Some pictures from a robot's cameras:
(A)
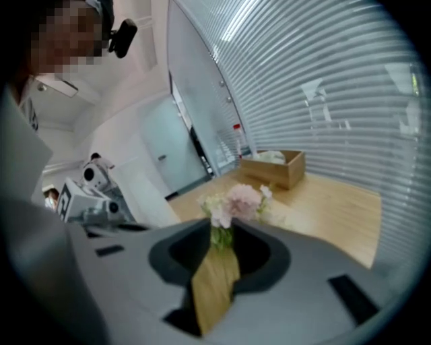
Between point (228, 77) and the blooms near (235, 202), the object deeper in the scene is point (228, 77).
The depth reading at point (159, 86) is 73.3 in.
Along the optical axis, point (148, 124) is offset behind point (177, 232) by 74.6 in.
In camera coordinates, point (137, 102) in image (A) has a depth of 69.9 in.
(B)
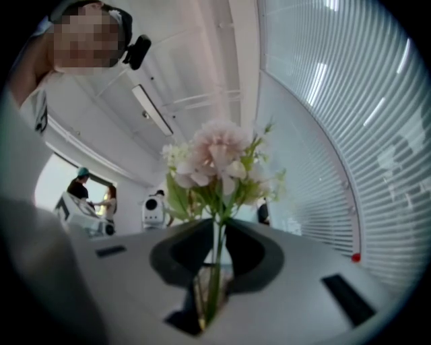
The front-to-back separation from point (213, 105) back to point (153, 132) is 15.5 in.
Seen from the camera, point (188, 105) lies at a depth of 75.0 in.
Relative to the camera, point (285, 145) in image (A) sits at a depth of 14.2 in.
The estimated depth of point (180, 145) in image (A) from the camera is 88.9 in.
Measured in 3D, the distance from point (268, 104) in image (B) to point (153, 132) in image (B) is 118.4 in.
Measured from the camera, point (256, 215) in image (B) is 76.6 in away.
